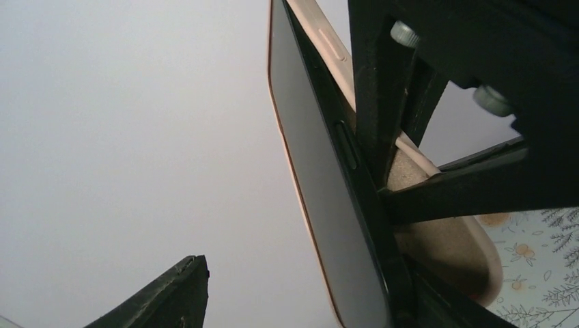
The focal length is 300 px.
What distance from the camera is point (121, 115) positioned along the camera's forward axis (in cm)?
38.2

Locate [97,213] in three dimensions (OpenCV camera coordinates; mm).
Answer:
(-279, 73, 424)

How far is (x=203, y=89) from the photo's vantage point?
0.371m

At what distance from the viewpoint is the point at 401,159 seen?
0.090m

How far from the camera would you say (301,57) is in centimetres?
11.2

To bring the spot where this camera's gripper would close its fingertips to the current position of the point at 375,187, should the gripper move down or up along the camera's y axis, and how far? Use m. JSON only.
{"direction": "up", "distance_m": 0.027}

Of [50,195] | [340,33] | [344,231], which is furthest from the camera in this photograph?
[50,195]

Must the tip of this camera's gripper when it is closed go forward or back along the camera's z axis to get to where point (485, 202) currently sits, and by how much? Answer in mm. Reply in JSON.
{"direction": "back", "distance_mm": 36}

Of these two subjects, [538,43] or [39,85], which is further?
[39,85]

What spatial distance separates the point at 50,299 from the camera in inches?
18.54

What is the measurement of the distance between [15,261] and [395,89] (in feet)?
1.999

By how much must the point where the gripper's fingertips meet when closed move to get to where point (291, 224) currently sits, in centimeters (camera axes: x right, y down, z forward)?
(-0.1, 5.4, 33.3)

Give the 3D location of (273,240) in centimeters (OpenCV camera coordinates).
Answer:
(-2.5, 11.4, 43.6)

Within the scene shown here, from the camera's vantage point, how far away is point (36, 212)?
425 millimetres

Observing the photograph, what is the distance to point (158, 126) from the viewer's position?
385 millimetres

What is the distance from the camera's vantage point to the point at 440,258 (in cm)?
8.8

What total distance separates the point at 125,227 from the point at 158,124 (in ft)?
0.542

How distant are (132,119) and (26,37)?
0.499ft

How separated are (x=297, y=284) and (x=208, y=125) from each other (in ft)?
0.906

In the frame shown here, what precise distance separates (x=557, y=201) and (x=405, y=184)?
0.146 feet

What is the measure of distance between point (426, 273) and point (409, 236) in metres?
0.023

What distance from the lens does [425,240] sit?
0.090 meters

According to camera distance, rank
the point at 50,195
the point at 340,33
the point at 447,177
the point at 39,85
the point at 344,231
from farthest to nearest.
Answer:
the point at 50,195, the point at 39,85, the point at 340,33, the point at 344,231, the point at 447,177

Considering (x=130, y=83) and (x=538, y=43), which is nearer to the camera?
(x=538, y=43)

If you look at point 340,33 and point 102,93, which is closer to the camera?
point 340,33

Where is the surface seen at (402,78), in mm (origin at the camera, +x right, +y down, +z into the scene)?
(28, -21, 75)

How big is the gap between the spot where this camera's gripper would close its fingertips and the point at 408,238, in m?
0.038
